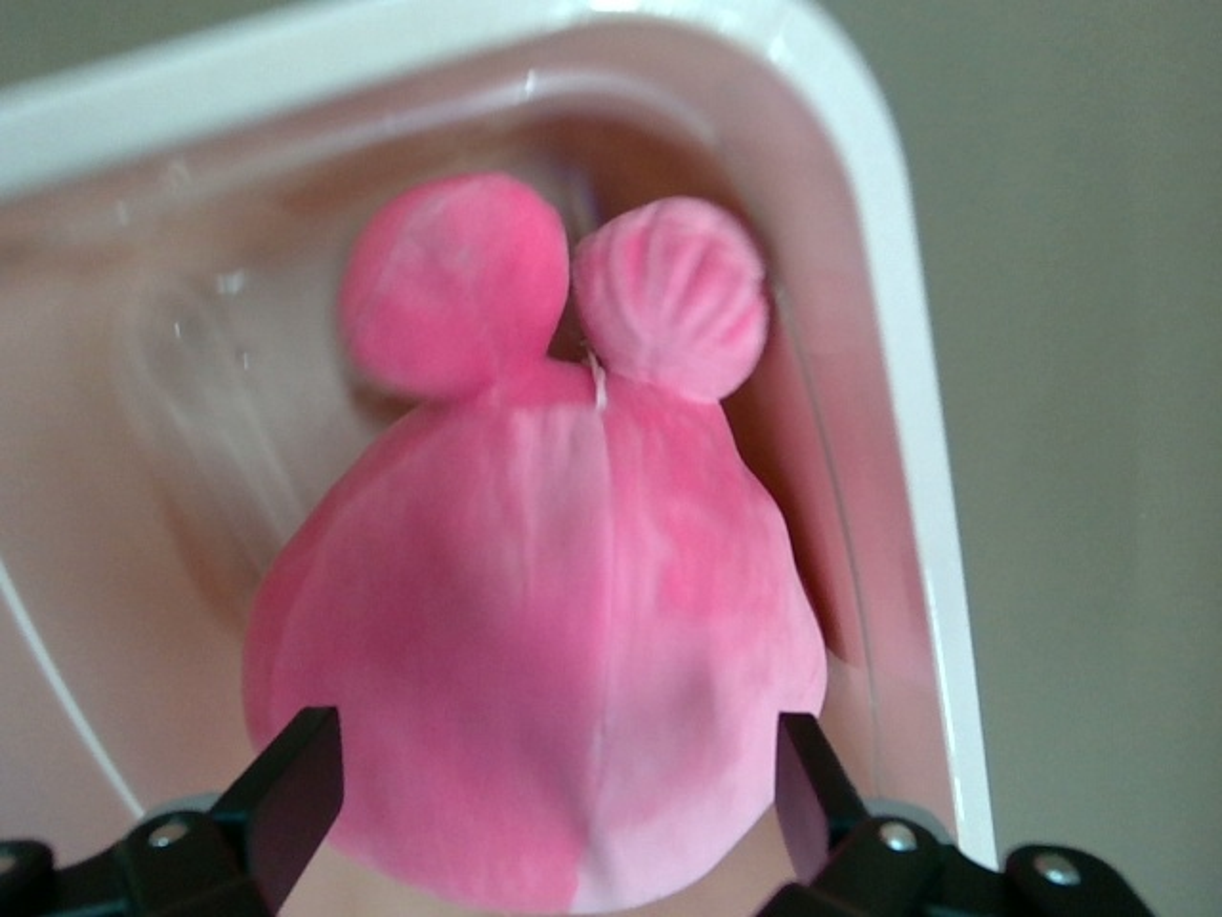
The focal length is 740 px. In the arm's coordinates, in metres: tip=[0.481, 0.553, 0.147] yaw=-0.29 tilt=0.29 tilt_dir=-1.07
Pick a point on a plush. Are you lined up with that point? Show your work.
Plush: at (545, 606)
Spot straight below the gripper: (558, 694)
Offset right in the image: about -0.001 m
Offset up in the image: about 0.021 m
Image right, in the arm's axes = (cos(yaw), sin(yaw)) = (cos(-0.29), sin(-0.29)) = (0.958, -0.286)
Image up, in the arm's axes = (-sin(yaw), cos(yaw)) = (0.286, 0.958)
Move = offset right * image right + offset up * image up = -0.001 * (0.958, -0.286) + 0.021 * (0.286, 0.958) = (0.005, 0.020) m
New position = tip + move = (0.481, 0.553) + (0.005, 0.020) = (0.486, 0.573) m
Length of the move = sqrt(0.005^2 + 0.020^2) = 0.021 m
Lined up (within 0.02 m)? 0.021 >= 0.02, so no
